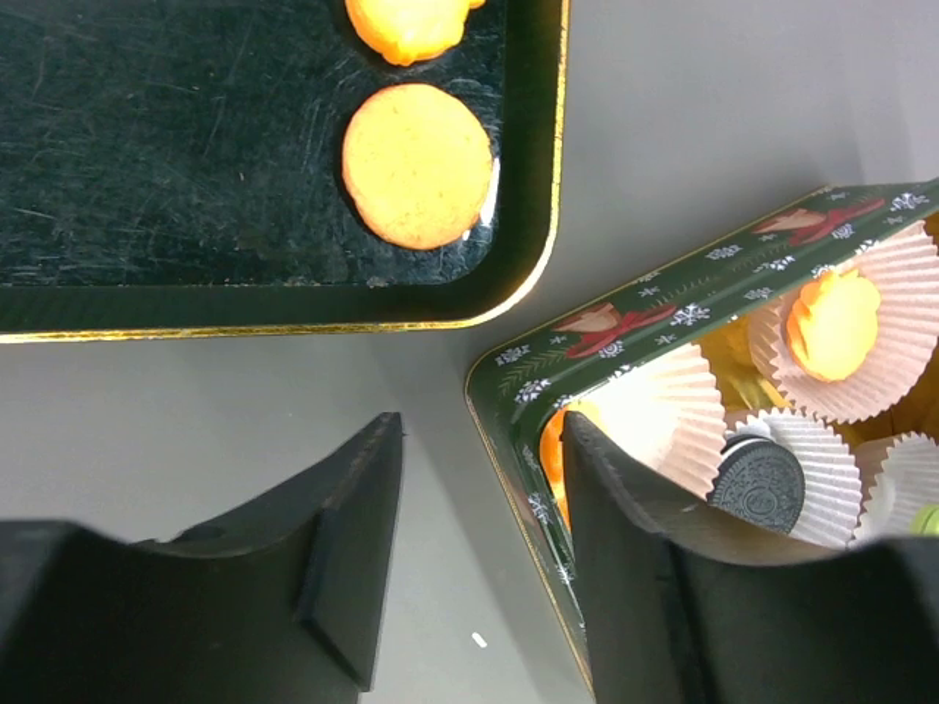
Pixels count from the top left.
Laterally, the round orange cookie at 415,147 lies away from the gripper tips by 0.02 m to the left.
Relative to the gripper, the paper cup at 901,264 is on the right.
Moving straight along its axis, the tool tip reaches the level of the paper cup at 901,264 after 0.08 m.
